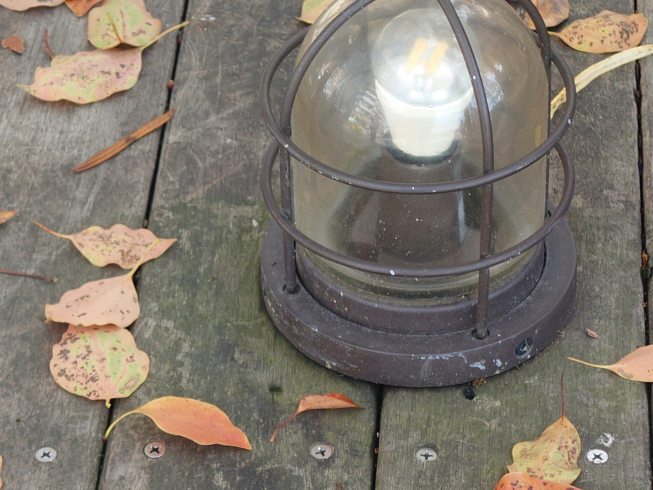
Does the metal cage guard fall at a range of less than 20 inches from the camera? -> no
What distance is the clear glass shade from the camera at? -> about 33.2 inches
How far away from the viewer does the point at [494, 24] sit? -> about 33.5 inches
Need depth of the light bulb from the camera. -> about 32.6 inches
